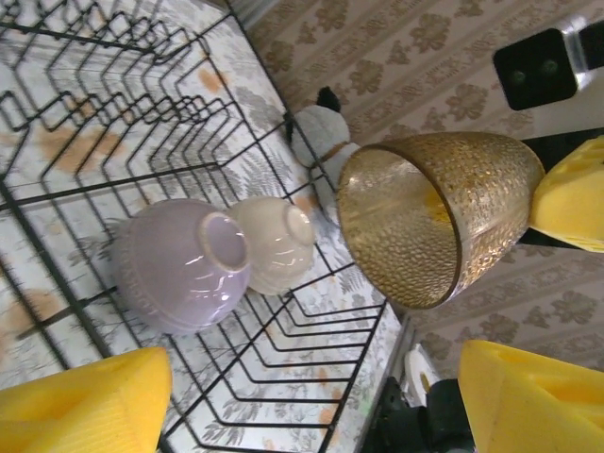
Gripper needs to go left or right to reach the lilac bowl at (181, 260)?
left
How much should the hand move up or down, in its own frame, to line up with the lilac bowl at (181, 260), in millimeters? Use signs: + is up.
-64
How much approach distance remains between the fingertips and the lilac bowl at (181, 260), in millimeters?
156
